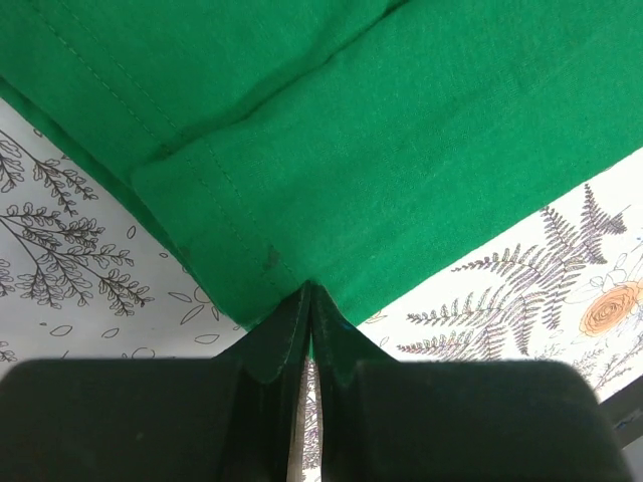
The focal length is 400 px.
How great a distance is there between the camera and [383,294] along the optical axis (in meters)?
0.16

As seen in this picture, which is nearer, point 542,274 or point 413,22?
point 413,22

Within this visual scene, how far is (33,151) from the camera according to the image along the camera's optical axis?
0.337 ft

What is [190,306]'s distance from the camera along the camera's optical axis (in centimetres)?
14.3

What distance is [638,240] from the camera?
0.661 feet

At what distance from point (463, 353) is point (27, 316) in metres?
0.20

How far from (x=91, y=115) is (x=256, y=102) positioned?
0.04 m

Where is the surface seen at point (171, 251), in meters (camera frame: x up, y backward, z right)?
(-0.002, -0.128, -0.046)

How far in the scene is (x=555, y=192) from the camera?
0.16 m

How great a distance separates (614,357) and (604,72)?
0.709 ft

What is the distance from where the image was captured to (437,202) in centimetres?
14.4

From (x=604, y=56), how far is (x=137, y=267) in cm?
17.2

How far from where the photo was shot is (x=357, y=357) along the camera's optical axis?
0.08 meters

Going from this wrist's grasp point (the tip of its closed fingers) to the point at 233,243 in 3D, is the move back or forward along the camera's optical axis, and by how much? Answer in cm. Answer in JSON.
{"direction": "back", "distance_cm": 2.3}

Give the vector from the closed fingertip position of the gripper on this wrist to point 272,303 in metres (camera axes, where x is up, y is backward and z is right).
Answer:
(-0.004, 0.006, -0.013)

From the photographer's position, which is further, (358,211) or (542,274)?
(542,274)

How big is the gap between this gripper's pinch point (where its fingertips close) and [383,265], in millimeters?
30

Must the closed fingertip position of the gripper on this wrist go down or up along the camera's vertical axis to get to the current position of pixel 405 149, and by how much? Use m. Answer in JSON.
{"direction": "up", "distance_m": 0.049}

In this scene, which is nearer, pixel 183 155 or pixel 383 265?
pixel 183 155

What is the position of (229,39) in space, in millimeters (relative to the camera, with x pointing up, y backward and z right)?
(52, -99, -21)

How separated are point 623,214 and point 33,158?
238mm

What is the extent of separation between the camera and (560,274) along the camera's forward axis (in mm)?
198

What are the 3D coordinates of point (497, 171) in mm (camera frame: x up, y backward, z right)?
(27, -144, 68)

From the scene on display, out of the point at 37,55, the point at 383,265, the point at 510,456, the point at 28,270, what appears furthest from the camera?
the point at 383,265

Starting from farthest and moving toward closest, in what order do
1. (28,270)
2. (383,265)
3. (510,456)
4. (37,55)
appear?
(383,265) → (28,270) → (37,55) → (510,456)

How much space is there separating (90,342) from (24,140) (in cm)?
7.3

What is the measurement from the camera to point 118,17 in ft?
0.30
